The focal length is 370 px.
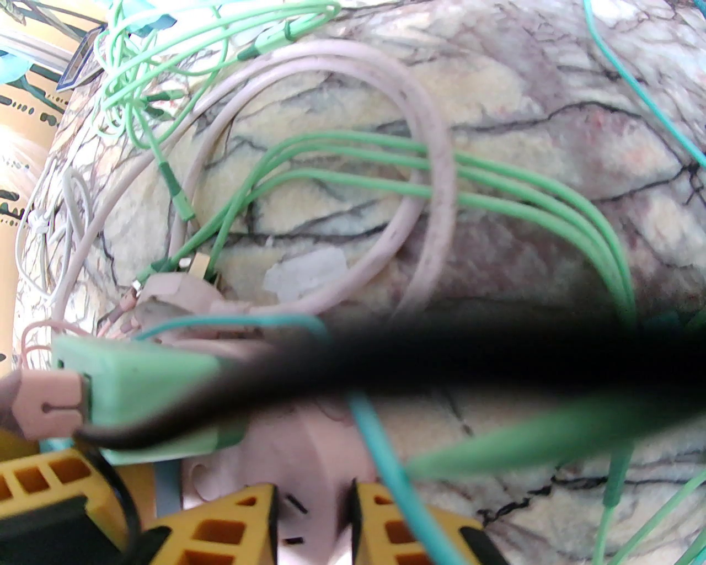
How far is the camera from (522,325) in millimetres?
92

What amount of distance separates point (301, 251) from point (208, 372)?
64 mm

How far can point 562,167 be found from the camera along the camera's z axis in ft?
0.293

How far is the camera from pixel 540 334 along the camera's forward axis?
0.290 ft

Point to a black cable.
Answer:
(440, 353)

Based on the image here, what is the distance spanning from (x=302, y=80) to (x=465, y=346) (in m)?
0.135

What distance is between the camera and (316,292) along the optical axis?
13.1cm

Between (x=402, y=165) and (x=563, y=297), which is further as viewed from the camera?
(x=402, y=165)

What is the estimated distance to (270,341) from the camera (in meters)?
0.123

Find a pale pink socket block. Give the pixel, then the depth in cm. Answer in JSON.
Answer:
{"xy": [309, 457], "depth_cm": 9.2}

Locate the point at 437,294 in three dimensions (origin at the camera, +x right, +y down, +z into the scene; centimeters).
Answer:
(3.6, 0.3, 10.7)

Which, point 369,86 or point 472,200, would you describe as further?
point 369,86

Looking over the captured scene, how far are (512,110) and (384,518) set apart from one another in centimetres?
12.4

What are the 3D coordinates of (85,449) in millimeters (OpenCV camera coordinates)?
(-55, 39, 67)

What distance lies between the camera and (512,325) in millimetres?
94

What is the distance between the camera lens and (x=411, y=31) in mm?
125

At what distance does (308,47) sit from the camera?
156 mm

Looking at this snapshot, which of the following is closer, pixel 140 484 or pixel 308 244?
pixel 140 484

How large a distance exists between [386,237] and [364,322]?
2.9 cm
